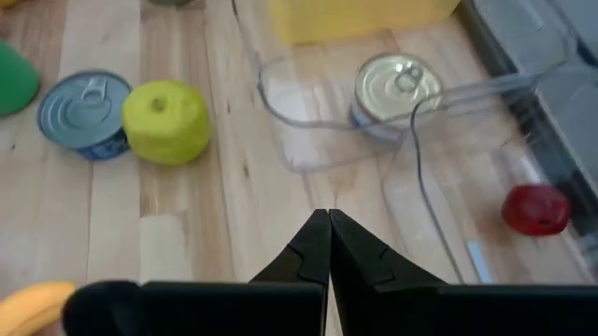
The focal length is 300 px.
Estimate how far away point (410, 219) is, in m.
0.29
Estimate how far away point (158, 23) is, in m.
0.37
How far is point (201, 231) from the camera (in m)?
0.28
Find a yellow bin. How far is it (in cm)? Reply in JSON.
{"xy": [308, 20], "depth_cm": 33.3}
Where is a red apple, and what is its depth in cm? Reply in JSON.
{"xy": [536, 206], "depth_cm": 25.2}
